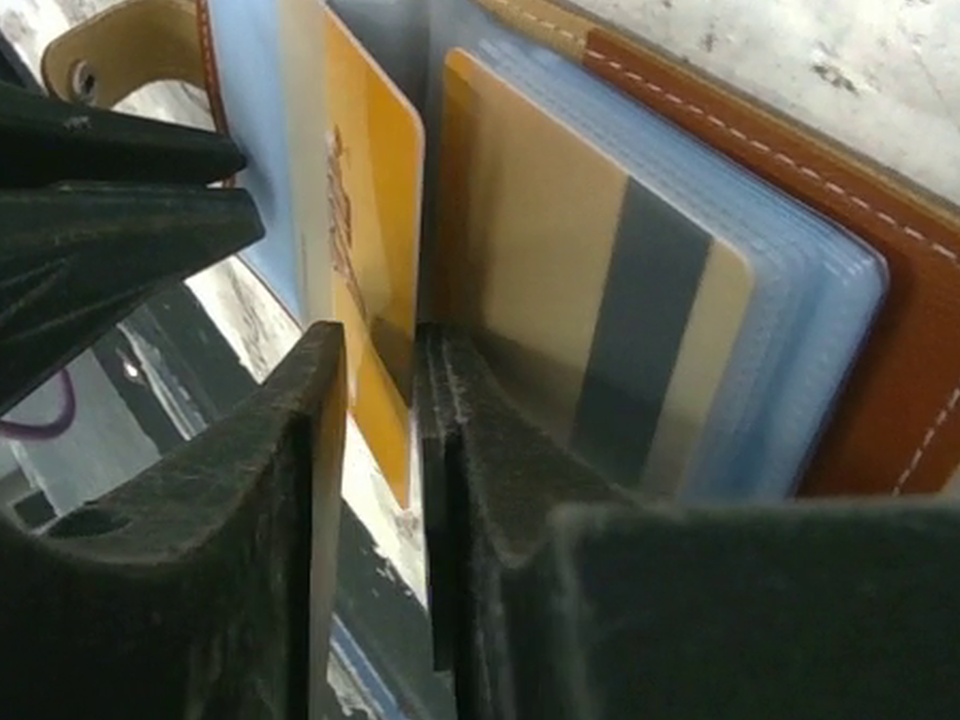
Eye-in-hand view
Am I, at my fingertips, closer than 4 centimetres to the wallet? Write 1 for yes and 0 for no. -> 0
